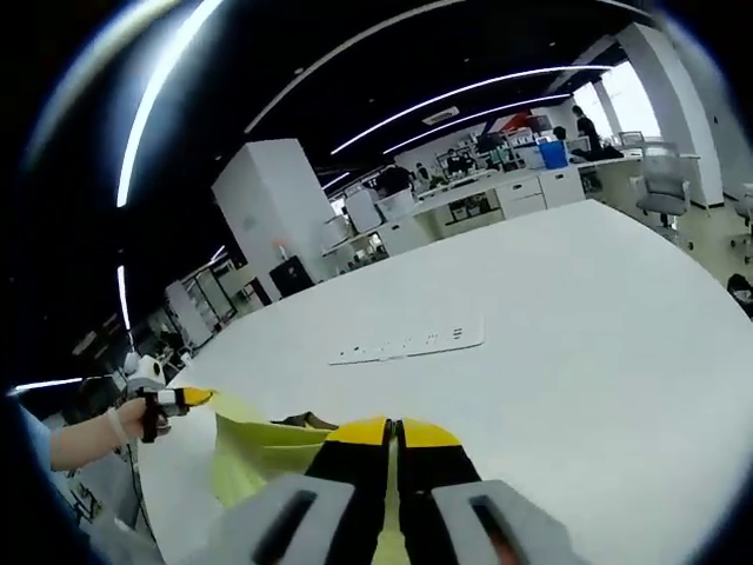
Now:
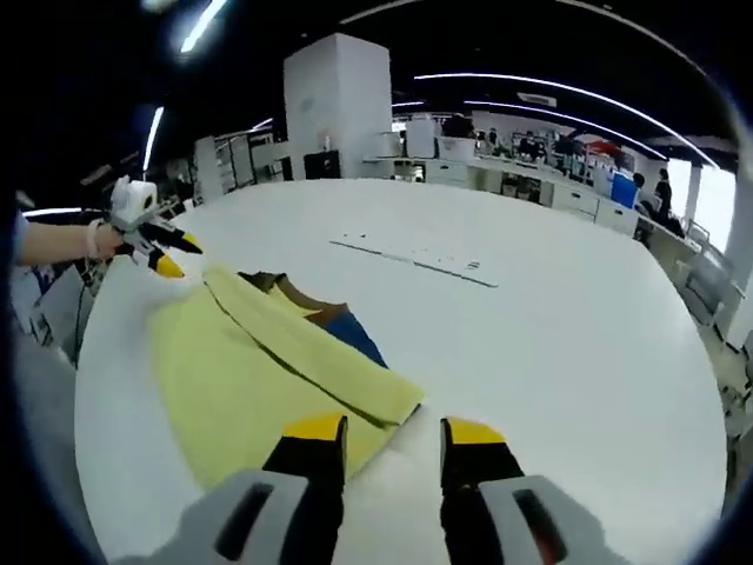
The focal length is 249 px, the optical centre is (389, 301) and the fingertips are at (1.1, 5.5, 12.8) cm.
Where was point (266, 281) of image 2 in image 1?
[298, 422]
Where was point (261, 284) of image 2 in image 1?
[294, 426]
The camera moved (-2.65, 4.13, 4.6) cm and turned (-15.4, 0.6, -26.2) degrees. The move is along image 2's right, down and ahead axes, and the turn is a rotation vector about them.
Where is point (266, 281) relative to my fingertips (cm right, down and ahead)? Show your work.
Match in image 1: (298, 422)
Lens distortion: too large to triangulate
Depth ≈ 30.5 cm
Right of the camera ≈ -16.5 cm
Down from the camera ≈ -2.6 cm
From the fingertips = (right, down, depth) - fingertips = (-16.5, -2.6, 30.5) - (1.1, 5.5, 12.8) = (-17.6, -8.1, 17.7) cm
Between the fingers? no
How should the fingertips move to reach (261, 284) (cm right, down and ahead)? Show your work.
Match in image 1: (294, 426)
Lens distortion: too large to triangulate
Depth ≈ 30.3 cm
Right of the camera ≈ -17.2 cm
Down from the camera ≈ -2.3 cm
From the fingertips = (right, down, depth) - fingertips = (-17.2, -2.3, 30.3) - (1.1, 5.5, 12.8) = (-18.3, -7.8, 17.5) cm
Between the fingers? no
